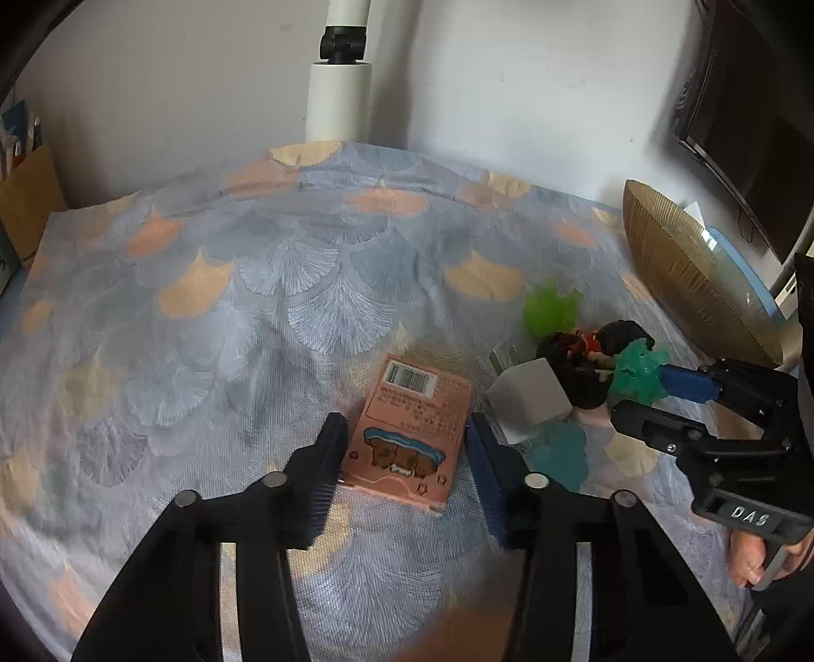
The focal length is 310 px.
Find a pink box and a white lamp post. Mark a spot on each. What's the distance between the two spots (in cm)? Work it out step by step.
Pink box: pixel (407, 433), depth ≈ 11.0 cm
White lamp post: pixel (339, 97), depth ≈ 16.5 cm
Gap across the image ≈ 20.7 cm
Depth gap = 16.5 - 11.0 = 5.5 cm
Straight-line distance = √(gap across the image² + depth gap²) = √(20.7² + 5.5²) = 21.4 cm
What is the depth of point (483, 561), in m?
0.100
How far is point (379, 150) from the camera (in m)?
0.204
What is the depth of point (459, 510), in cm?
11.2
